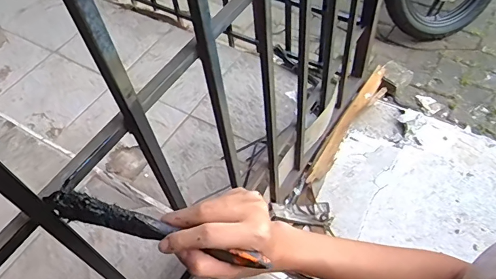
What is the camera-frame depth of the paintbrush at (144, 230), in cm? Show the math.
Edges: (42, 198), (263, 258)
Physical size across the line of sight ~ 18.5 cm
Size in pixels = sqrt((263 - 42)**2 + (258 - 198)**2) = 229 px
Focal length ~ 410 px
Distance from the camera = focal length * physical size / size in pixels = 410 * 18.5 / 229 = 33.1 cm
